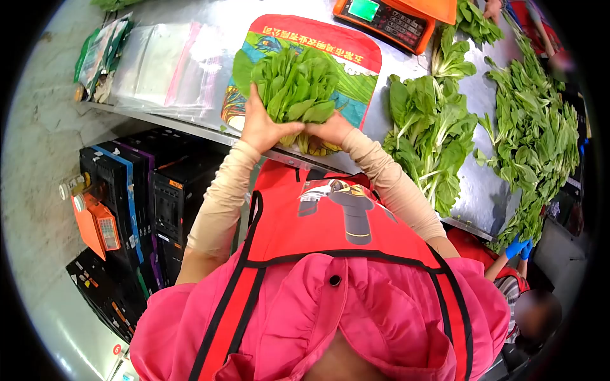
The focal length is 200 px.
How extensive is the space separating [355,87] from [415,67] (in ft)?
0.605

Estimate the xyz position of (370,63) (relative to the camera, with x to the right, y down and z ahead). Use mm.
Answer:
(168, -284, 361)

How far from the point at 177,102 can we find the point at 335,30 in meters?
0.439

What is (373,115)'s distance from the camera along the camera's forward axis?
417mm

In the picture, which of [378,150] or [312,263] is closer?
[312,263]

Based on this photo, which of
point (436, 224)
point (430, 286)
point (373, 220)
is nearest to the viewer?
point (430, 286)

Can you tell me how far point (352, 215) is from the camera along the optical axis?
0.647 ft

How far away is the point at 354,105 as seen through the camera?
40.6 cm

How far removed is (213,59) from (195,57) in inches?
2.28

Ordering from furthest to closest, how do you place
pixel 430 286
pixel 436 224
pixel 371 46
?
pixel 371 46, pixel 436 224, pixel 430 286

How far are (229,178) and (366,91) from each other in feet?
1.151

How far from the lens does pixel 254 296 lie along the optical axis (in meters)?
0.150

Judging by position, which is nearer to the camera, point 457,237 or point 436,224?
point 436,224

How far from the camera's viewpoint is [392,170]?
30.1cm

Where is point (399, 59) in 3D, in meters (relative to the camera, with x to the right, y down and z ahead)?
(0.249, -0.313, 0.355)

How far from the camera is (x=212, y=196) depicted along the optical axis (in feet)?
0.958

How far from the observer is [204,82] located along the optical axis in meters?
0.399

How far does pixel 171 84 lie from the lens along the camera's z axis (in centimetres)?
39.8

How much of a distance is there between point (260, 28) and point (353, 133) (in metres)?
0.340

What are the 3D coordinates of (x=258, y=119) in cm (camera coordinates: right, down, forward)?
(-6.6, -11.7, 31.8)

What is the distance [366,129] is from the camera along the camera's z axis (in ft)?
1.394

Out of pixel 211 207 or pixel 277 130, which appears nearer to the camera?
pixel 211 207

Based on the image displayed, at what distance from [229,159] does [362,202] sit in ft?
0.709
